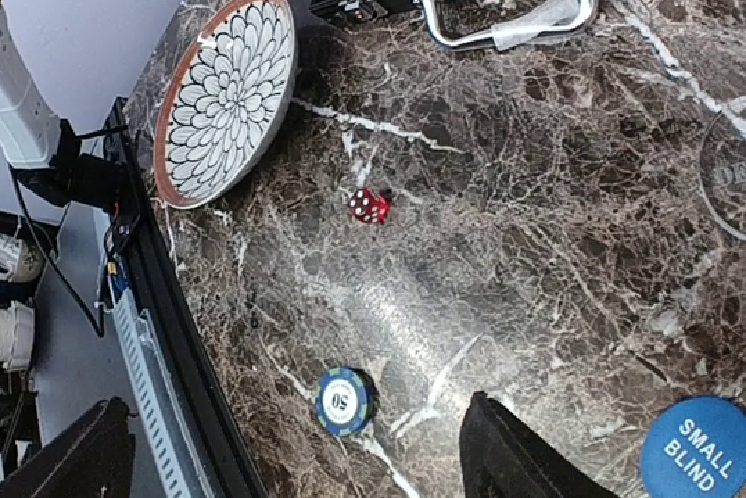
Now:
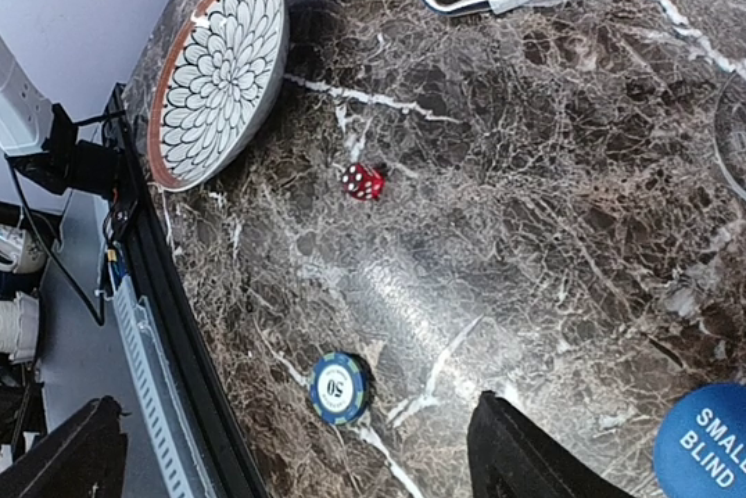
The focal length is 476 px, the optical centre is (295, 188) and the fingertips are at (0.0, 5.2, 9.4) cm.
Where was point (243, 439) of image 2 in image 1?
[246, 449]
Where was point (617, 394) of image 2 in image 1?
[607, 406]
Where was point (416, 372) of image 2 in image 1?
[418, 386]
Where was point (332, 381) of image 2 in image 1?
[337, 395]
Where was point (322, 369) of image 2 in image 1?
[327, 383]
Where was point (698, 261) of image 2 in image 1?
[681, 285]
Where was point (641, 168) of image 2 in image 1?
[631, 200]
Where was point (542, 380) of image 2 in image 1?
[537, 394]
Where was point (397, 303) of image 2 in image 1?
[400, 321]
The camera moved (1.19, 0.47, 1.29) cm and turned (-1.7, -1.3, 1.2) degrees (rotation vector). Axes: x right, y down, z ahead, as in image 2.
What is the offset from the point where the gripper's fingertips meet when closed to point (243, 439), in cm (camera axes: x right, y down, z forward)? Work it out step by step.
Match in image 1: (246, 449)
Lens distortion: large, but it has little effect on this depth
Without the rotation = (246, 449) rotated by (1.7, 1.3, -1.2) degrees = (263, 431)
Parallax in x = 263 − 243 = 20 px
Pixels from centre = 263 − 295 = -32 px
Depth = (focal length × move right − pixels from centre × move ahead) / parallax = (476 × 1.19 − (-32) × 1.29) / 20 = (566.44 − (-41.28)) / 20 = 607.72 / 20 = 30.4 cm
Right of the camera ≈ -3.7 cm
Down from the camera ≈ 17.7 cm
Offset = (right, down, depth) − fingertips = (-3.7, 17.7, 30.4) − (0.0, 5.2, 9.4) = (-3.7, 12.5, 21.0) cm
Between the fingers? no
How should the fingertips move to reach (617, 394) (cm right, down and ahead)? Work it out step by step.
Match in image 1: (607, 406)
Lens distortion: too large to triangulate
Depth ≈ 14.0 cm
Right of the camera ≈ 12.2 cm
Down from the camera ≈ 7.8 cm
Offset = (right, down, depth) − fingertips = (12.2, 7.8, 14.0) − (0.0, 5.2, 9.4) = (12.2, 2.6, 4.6) cm
Between the fingers? no
